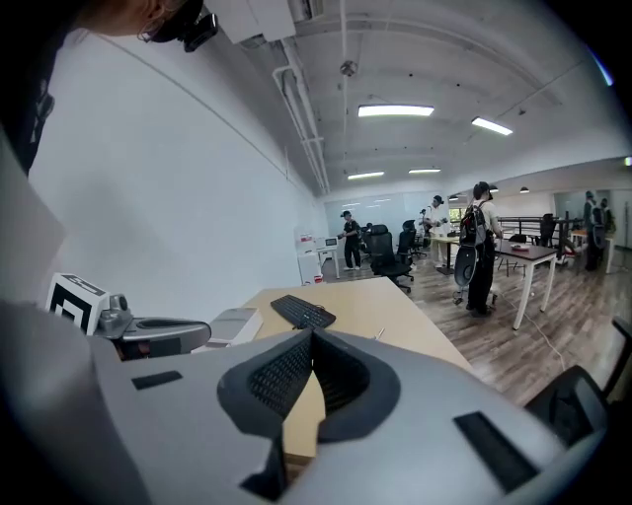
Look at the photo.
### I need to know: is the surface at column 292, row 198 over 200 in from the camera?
No.

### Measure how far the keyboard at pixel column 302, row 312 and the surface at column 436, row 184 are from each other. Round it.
Looks like 254 in.

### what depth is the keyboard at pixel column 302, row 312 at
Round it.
Close to 28 in.

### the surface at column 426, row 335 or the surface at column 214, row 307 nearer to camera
Closer: the surface at column 426, row 335

